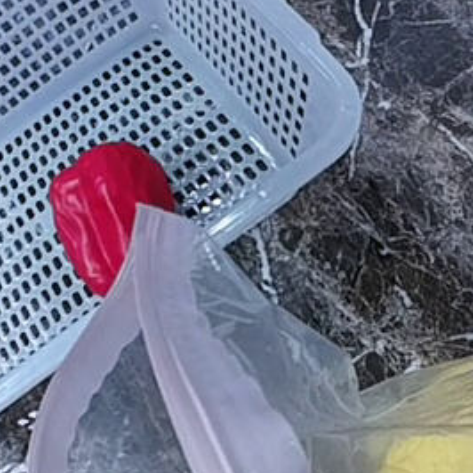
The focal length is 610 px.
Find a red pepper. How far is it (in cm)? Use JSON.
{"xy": [96, 194], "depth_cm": 34.4}
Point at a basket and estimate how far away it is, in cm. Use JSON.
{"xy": [128, 32], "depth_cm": 44.8}
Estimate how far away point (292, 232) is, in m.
0.392
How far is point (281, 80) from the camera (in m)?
0.347
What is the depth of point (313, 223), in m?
0.392
